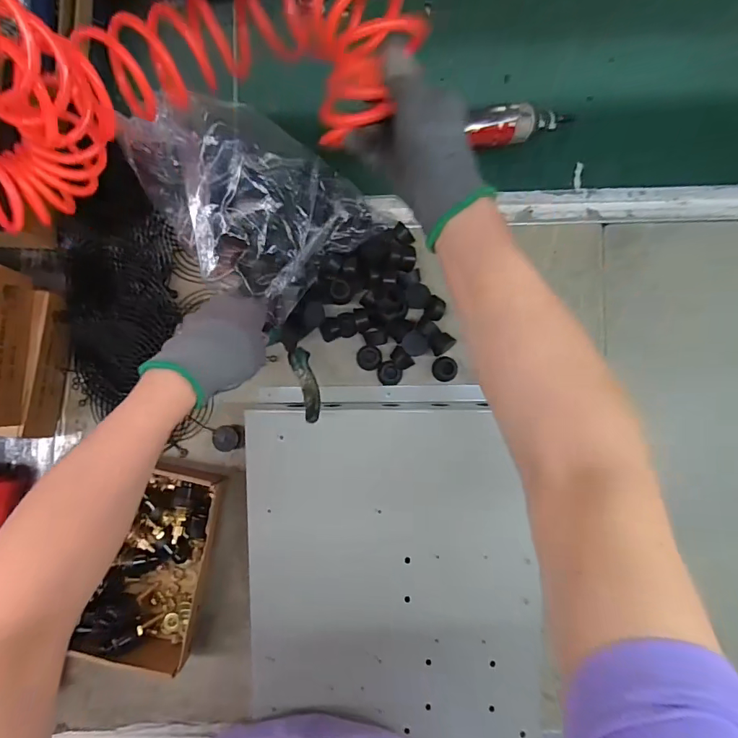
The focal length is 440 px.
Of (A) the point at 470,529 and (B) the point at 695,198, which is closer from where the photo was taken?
(A) the point at 470,529

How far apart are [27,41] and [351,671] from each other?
627 mm

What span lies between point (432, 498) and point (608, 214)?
0.403m

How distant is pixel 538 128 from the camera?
1.778 ft

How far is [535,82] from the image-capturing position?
576mm

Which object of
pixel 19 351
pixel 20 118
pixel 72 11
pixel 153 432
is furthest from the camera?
pixel 72 11

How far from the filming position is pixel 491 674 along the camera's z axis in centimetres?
49.0

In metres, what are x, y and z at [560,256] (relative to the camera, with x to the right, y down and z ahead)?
(0.234, -0.137, 0.567)

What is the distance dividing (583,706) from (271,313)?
403 millimetres

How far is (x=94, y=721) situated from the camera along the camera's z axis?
1.620 feet

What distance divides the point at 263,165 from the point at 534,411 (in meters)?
0.376

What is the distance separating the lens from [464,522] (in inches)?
18.91

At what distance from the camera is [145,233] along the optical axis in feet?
1.662

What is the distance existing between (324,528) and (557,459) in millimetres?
289

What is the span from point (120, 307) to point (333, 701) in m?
0.519

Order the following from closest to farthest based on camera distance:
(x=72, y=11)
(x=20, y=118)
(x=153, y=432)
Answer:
(x=153, y=432) → (x=20, y=118) → (x=72, y=11)

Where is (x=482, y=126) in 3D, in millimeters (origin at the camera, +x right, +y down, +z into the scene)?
(120, -262, 498)

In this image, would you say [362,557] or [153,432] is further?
[362,557]

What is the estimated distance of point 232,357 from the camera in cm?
35.5

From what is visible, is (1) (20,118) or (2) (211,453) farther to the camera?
(2) (211,453)

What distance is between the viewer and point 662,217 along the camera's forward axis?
56.0 centimetres

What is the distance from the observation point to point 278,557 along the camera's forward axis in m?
0.475

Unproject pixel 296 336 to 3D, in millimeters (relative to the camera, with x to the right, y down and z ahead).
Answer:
(-81, -34, 475)
